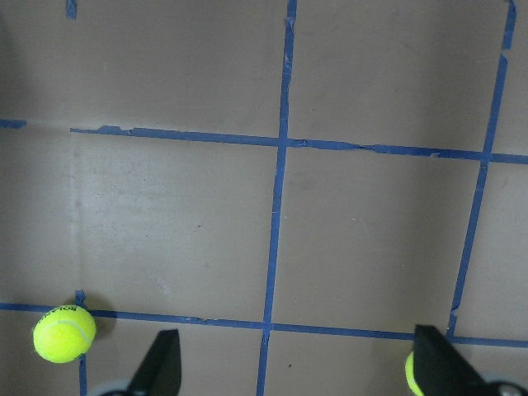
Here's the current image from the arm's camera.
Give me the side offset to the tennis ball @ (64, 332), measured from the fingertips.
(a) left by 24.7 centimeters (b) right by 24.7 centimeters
(a) left by 24.7 centimeters
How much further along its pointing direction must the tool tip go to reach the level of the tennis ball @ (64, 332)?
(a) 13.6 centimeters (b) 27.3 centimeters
(b) 27.3 centimeters
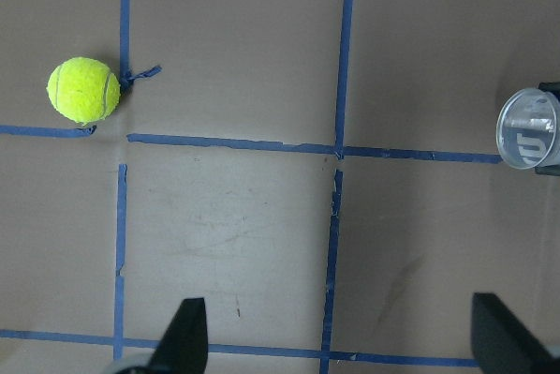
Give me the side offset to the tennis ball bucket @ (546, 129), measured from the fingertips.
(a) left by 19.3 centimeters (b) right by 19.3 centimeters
(b) right by 19.3 centimeters
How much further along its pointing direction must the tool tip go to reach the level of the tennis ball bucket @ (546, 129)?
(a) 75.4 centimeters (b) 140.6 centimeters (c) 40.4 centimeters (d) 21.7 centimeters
(d) 21.7 centimeters
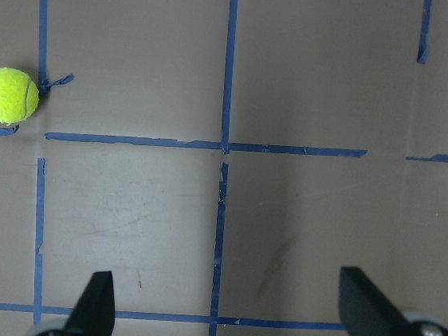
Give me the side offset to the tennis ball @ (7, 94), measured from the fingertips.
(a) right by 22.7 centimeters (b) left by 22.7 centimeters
(b) left by 22.7 centimeters
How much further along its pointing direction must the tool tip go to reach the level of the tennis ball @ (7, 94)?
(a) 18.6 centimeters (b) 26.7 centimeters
(b) 26.7 centimeters
